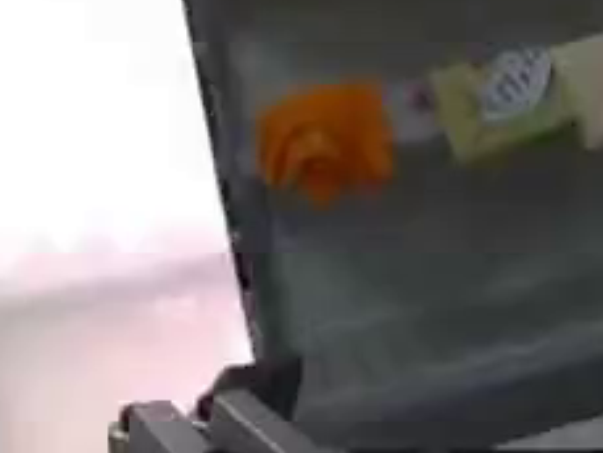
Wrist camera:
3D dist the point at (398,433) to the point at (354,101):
0.65 meters
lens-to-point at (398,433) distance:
1.56 meters
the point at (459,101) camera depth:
1.21 meters
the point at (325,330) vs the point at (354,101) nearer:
The point at (354,101)
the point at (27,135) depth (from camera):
1.81 meters
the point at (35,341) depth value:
1.83 meters
